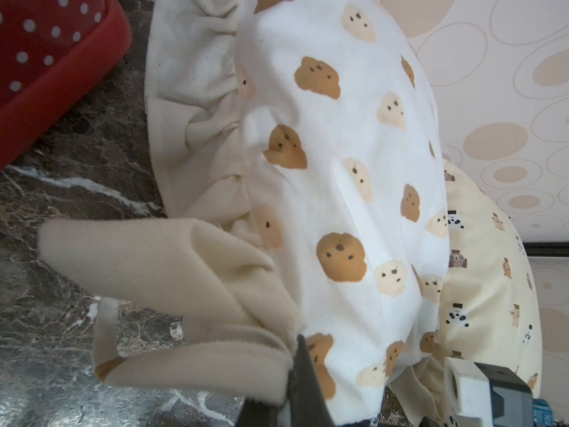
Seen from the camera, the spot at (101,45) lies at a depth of 17.2 cm.
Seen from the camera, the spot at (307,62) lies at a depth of 15.9 cm.
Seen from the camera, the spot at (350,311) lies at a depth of 14.4 cm.
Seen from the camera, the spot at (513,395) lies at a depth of 16.9 cm.
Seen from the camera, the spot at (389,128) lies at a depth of 19.5 cm.
